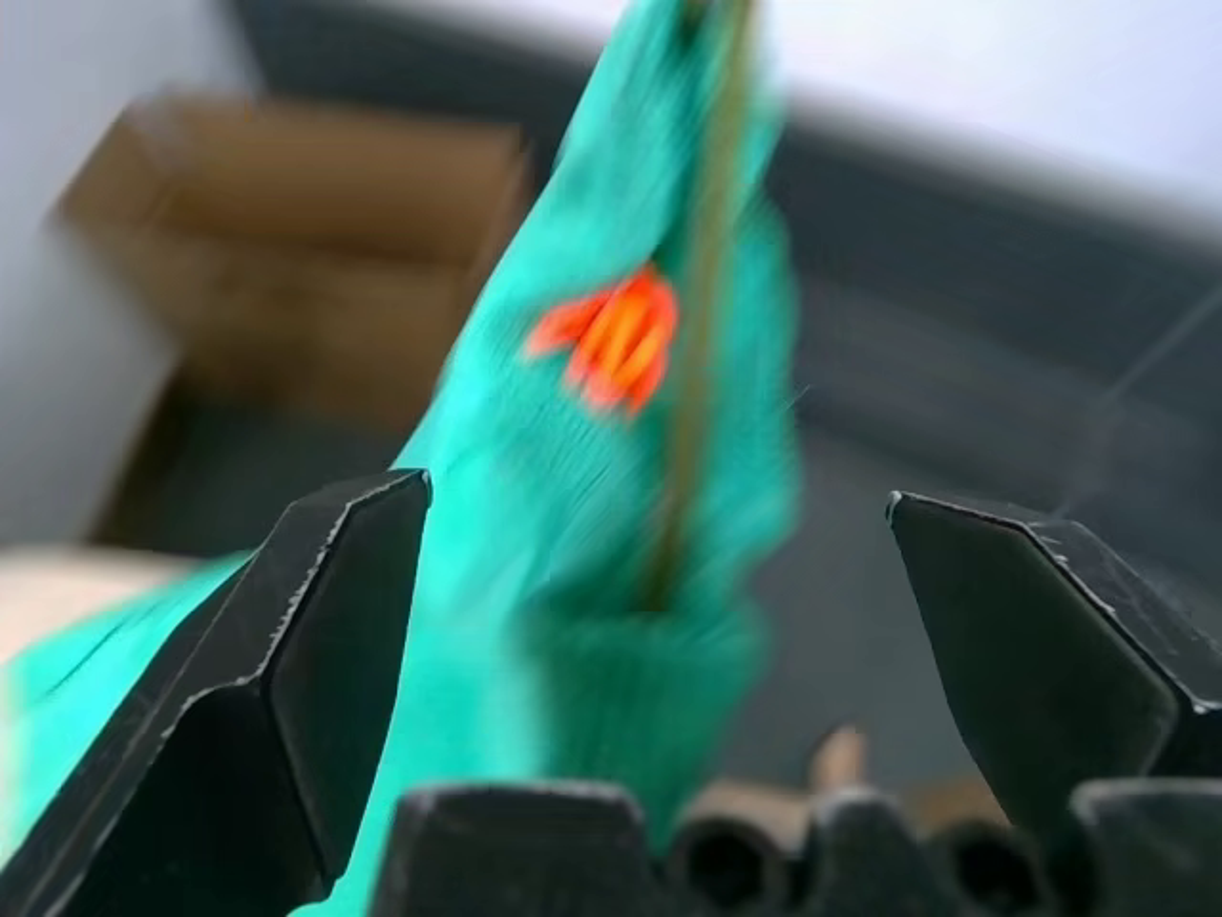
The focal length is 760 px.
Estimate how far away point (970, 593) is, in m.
0.086
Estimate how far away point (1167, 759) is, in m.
0.061
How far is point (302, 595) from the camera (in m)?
0.066
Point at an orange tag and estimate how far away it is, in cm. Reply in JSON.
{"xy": [611, 335], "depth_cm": 12.7}
